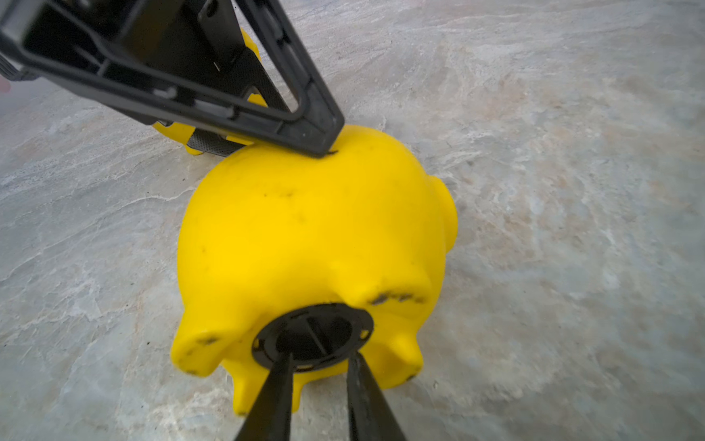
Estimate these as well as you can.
Who's farther from the camera here, the spot at (103,334) or the spot at (98,234)?
the spot at (98,234)
In this image, is the spot at (153,345) over 0.3 m away from the camera?
no
distance camera the spot at (98,338)
A rough figure will do.
about 0.16 m
Okay, the spot at (375,4) versus the spot at (400,175): which one's closer to the camera?
the spot at (400,175)
